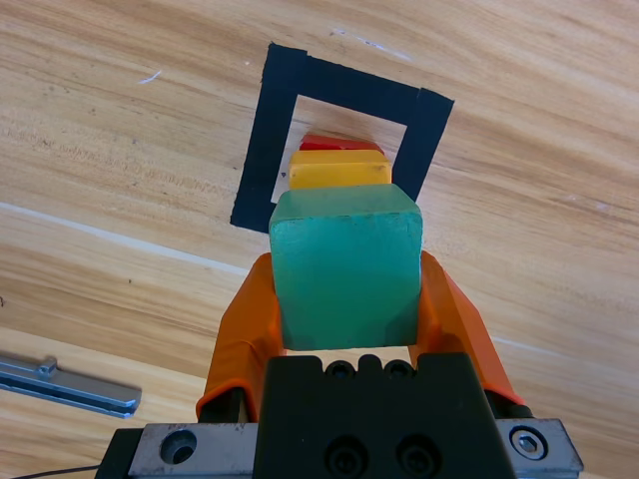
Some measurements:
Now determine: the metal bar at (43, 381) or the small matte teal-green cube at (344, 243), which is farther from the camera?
The metal bar.
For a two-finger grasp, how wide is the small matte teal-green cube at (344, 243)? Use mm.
42 mm.
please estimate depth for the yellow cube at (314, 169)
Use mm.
149 mm.
